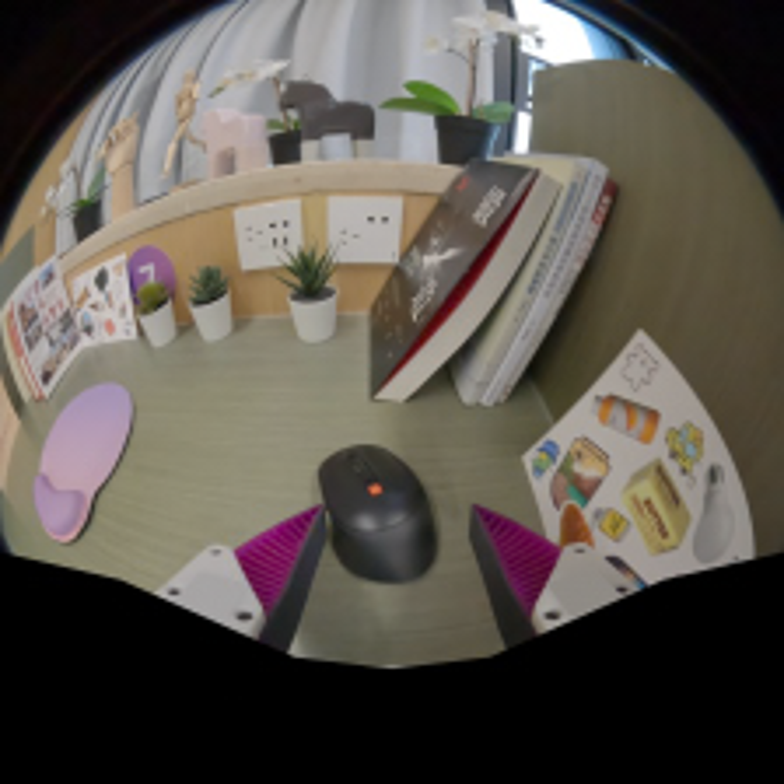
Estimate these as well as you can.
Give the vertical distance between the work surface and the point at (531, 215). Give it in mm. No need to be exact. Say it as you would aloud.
one hundred eighty-five millimetres
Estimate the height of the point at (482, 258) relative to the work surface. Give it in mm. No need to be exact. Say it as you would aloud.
one hundred forty-seven millimetres
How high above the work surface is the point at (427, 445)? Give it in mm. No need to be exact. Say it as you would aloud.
zero millimetres
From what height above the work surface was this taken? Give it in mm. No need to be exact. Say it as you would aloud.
two hundred nine millimetres
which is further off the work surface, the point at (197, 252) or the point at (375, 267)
the point at (197, 252)
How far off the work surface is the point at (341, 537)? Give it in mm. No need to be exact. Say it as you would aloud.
seventeen millimetres
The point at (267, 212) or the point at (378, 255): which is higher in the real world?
the point at (267, 212)
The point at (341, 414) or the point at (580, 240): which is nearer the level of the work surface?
the point at (341, 414)
